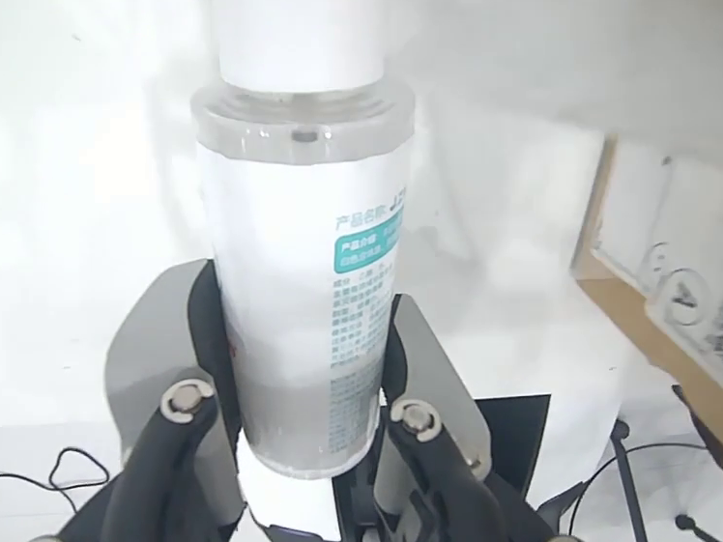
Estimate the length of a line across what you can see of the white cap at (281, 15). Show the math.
Actual span ≈ 2.6 cm
Edges: (215, 15), (384, 15)
Apparent span = 384 - 215 = 169 px
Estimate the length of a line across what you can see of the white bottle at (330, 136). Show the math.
Actual span ≈ 3.6 cm
Edges: (199, 136), (410, 136)
Apparent span = 410 - 199 = 211 px
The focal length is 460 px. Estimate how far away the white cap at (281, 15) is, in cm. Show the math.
Depth = focal length * actual span / apparent span = 460 * 2.6 / 169 = 7.1 cm
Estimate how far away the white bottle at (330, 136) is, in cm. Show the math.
Depth = focal length * actual span / apparent span = 460 * 3.6 / 211 = 7.8 cm
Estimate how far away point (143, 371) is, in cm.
10.0
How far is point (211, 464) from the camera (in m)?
0.090
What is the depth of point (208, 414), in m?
0.088
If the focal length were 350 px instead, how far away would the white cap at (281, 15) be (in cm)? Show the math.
Depth = focal length * actual span / apparent span = 350 * 2.6 / 169 = 5.4 cm
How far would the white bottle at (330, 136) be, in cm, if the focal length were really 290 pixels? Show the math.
Depth = focal length * actual span / apparent span = 290 * 3.6 / 211 = 4.9 cm
